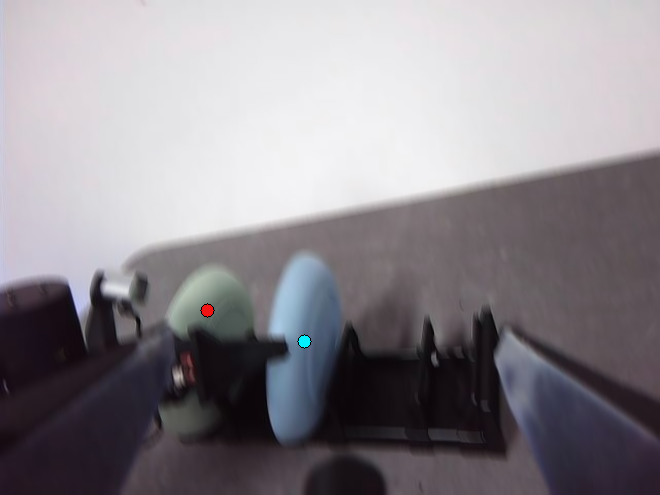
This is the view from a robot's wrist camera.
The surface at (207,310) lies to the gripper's left.
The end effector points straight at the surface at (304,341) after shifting 0.031 meters left and 0.173 meters down.
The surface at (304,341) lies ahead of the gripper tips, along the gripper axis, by 0.264 meters.
